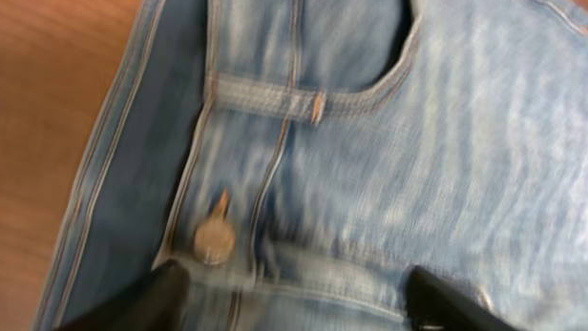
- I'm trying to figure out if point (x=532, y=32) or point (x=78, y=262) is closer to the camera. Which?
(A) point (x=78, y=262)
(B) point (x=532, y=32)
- A
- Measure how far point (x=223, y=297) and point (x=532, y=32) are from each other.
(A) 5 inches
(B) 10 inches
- B
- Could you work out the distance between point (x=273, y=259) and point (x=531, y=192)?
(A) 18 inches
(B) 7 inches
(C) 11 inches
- B
